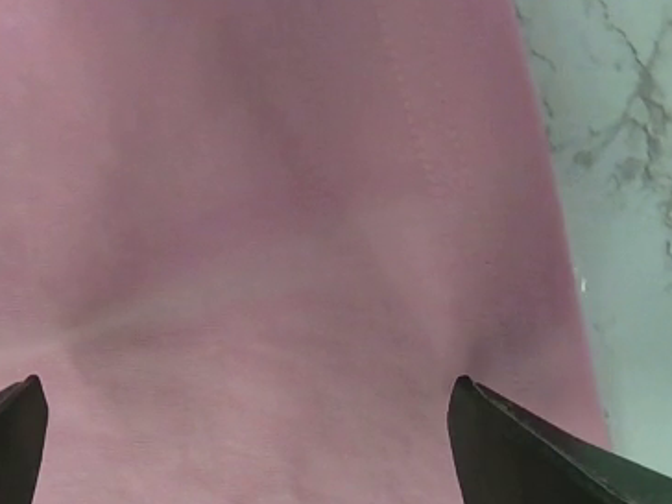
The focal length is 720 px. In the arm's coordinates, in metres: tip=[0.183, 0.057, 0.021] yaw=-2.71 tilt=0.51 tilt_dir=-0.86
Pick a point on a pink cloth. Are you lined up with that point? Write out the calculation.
Pink cloth: pixel (168, 135)
Going straight down, the gripper lands at: (254, 367)
Offset right in the image ~ -0.017 m
Offset up in the image ~ 0.051 m
Image right, in the arm's axes = (cos(yaw), sin(yaw)) = (cos(-2.71), sin(-2.71)) = (-0.908, -0.418)
Image up, in the arm's axes = (-sin(yaw), cos(yaw)) = (0.418, -0.908)
Move = offset right * image right + offset up * image up = -0.017 * (-0.908, -0.418) + 0.051 * (0.418, -0.908) = (0.037, -0.039) m
New position = tip + move = (0.183, 0.057) + (0.037, -0.039) = (0.220, 0.018) m
Distance to move = sqrt(0.037**2 + (-0.039)**2) = 0.054 m
Lined up (within 0.02 m)? 0.054 >= 0.02, so no
